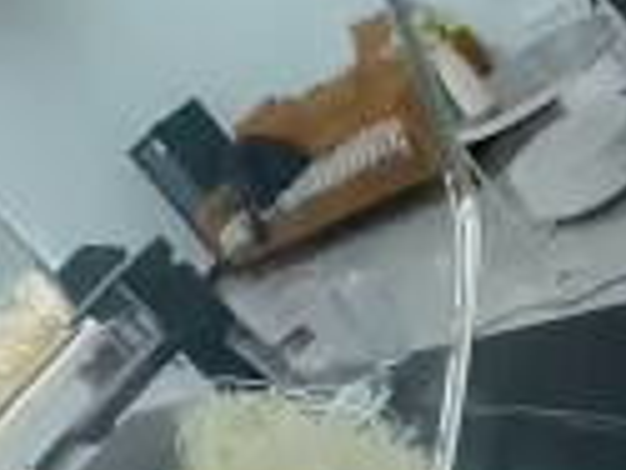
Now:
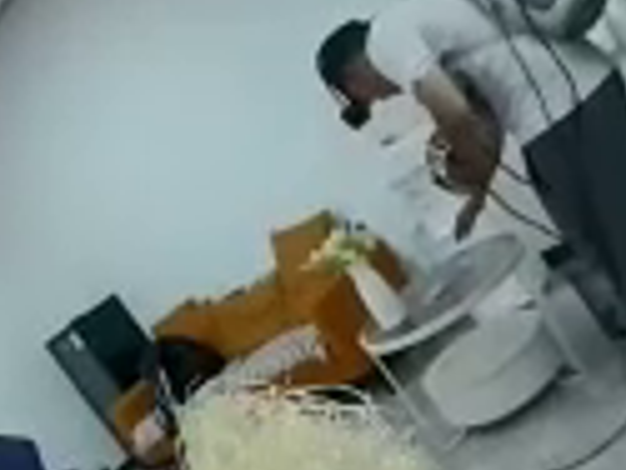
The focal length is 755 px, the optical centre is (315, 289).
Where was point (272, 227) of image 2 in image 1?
[350, 19]
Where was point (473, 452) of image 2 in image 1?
[562, 244]
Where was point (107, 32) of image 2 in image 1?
out of view
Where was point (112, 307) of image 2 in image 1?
[192, 111]
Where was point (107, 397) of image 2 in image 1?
[193, 201]
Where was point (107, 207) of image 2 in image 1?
[182, 3]
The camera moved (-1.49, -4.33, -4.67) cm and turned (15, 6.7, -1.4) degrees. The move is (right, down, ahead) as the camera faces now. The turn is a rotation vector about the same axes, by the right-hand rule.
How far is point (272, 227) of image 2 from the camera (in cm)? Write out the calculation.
In image 1: (350, 19)
Lens distortion: too large to triangulate
Estimated depth ~ 380.5 cm
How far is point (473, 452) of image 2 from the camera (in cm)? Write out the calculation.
In image 1: (562, 244)
Lens distortion: too large to triangulate
Estimated depth ~ 223.1 cm
